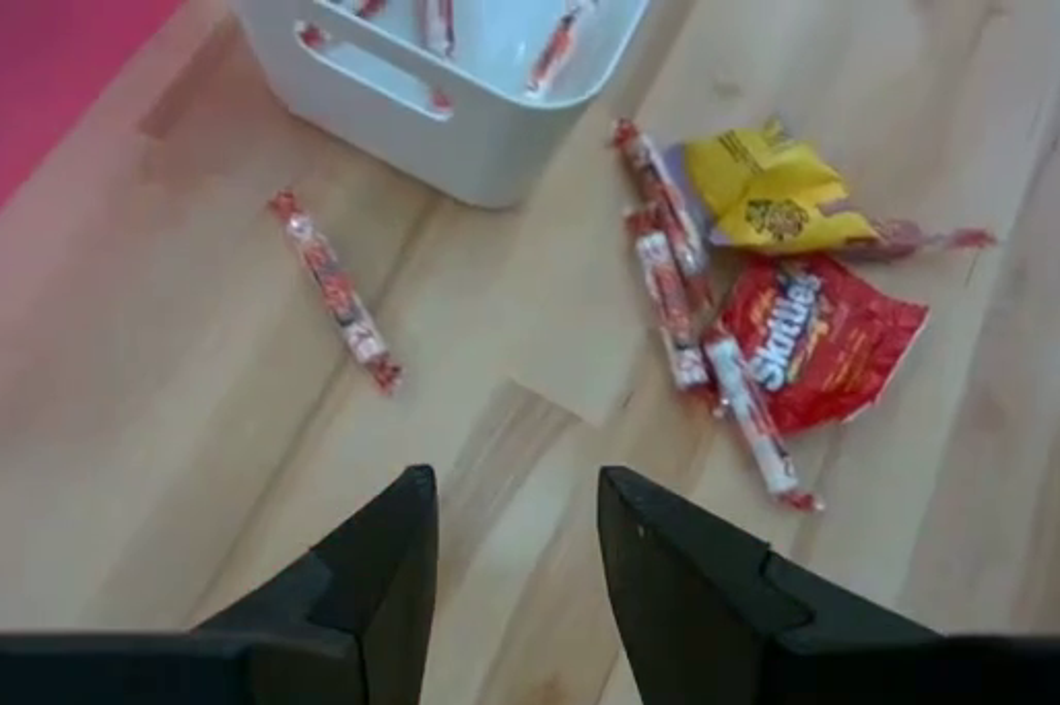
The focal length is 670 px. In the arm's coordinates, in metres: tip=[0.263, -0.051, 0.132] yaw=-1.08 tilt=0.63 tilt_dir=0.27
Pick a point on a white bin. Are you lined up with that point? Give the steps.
White bin: pixel (355, 85)
Going straight down, the gripper lands at: (429, 527)
Offset right in the image: about -0.033 m
Offset up in the image: about 0.144 m
Image right, in the arm's axes = (cos(yaw), sin(yaw)) = (cos(-1.08), sin(-1.08)) = (0.471, -0.882)
Image up, in the arm's axes = (-sin(yaw), cos(yaw)) = (0.882, 0.471)
Move = offset right * image right + offset up * image up = -0.033 * (0.471, -0.882) + 0.144 * (0.882, 0.471) = (0.111, 0.097) m
Goal = tip + move = (0.263, -0.051) + (0.111, 0.097) = (0.374, 0.046) m
Distance to move = sqrt(0.111^2 + 0.097^2) = 0.147 m
Lined up (within 0.02 m)? 0.147 >= 0.02, so no
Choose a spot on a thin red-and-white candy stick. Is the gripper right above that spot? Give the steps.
Thin red-and-white candy stick: pixel (359, 330)
Going straight down, the gripper lands at: (429, 527)
Offset right in the image: about -0.028 m
Offset up in the image: about 0.071 m
Image right, in the arm's axes = (cos(yaw), sin(yaw)) = (cos(-1.08), sin(-1.08)) = (0.471, -0.882)
Image up, in the arm's axes = (-sin(yaw), cos(yaw)) = (0.882, 0.471)
Move = offset right * image right + offset up * image up = -0.028 * (0.471, -0.882) + 0.071 * (0.882, 0.471) = (0.049, 0.058) m
Goal = tip + move = (0.263, -0.051) + (0.049, 0.058) = (0.312, 0.007) m
Distance to move = sqrt(0.049^2 + 0.058^2) = 0.076 m
Lined up (within 0.02 m)? 0.076 >= 0.02, so no
